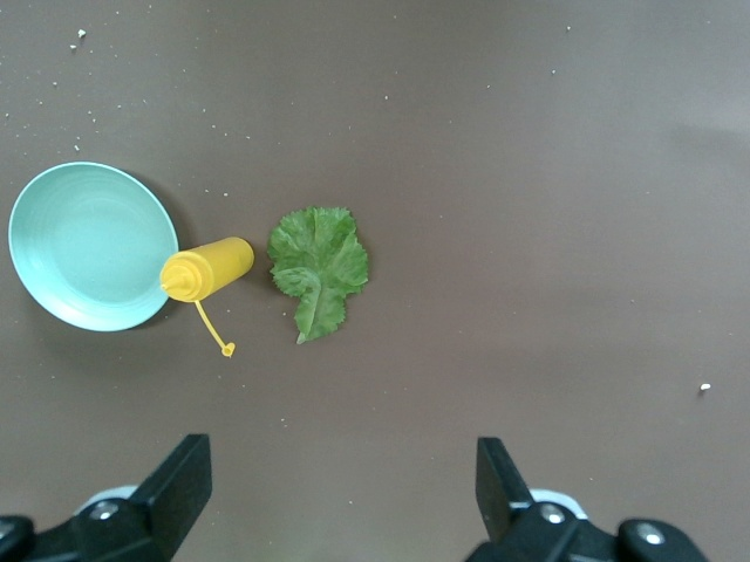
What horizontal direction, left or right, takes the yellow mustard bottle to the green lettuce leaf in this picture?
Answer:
right
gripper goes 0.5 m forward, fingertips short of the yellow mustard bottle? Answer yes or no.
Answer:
no
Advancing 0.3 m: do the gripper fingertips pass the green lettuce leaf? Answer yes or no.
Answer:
no
